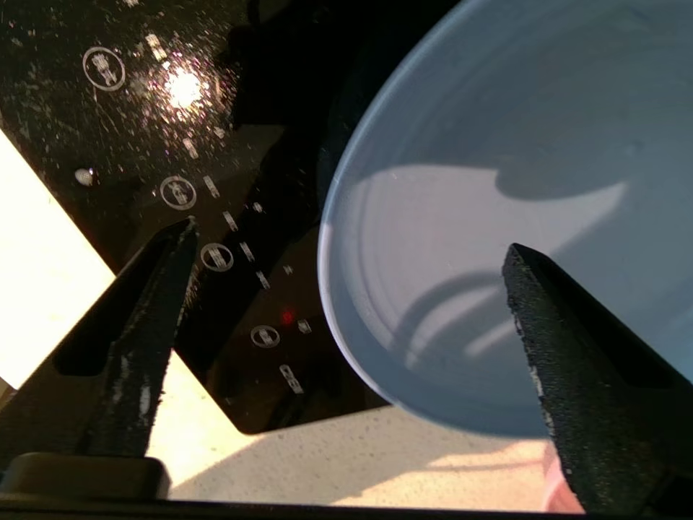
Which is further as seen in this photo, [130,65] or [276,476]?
[276,476]

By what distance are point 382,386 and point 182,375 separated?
0.104 meters

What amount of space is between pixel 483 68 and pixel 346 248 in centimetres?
7.1

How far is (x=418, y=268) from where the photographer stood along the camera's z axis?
0.623 ft

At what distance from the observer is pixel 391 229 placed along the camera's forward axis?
0.575ft

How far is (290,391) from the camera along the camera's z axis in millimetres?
239

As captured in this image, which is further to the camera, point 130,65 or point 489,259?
point 489,259

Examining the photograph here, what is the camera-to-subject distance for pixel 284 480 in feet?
0.979

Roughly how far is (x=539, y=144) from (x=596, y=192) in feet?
0.109

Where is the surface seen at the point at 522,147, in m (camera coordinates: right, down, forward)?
(0.059, -0.038, 0.164)

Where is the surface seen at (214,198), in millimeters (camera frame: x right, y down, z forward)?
(-47, -22, 166)

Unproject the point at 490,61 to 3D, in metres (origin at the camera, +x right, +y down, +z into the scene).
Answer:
(0.041, -0.057, 0.140)

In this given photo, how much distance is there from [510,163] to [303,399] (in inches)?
6.00

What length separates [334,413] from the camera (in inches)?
9.91

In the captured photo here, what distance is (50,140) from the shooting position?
0.148m

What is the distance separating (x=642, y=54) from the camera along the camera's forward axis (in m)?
0.148

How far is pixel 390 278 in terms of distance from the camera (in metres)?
0.189

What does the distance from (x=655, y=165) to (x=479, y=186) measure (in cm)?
6.1

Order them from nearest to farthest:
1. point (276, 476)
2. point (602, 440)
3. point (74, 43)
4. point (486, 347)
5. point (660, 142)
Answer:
point (602, 440) < point (74, 43) < point (660, 142) < point (486, 347) < point (276, 476)

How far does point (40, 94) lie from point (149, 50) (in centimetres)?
3.9

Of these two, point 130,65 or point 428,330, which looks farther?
point 428,330

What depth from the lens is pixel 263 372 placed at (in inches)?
9.01

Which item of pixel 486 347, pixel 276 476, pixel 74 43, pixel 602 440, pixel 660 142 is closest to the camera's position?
pixel 602 440
